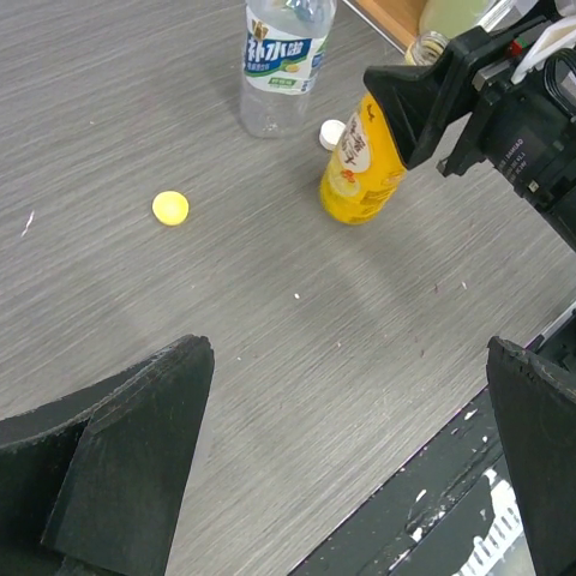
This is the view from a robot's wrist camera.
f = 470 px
Q: Poking the yellow cap near <171, 204> so it drifts away from the white cap near <330, 126>: left or right side, as the camera sees it?
A: right
Q: Reading this image like a line of English text, which would you reach first, the yellow cap near <171, 204> or the white cap near <330, 126>?
A: the yellow cap
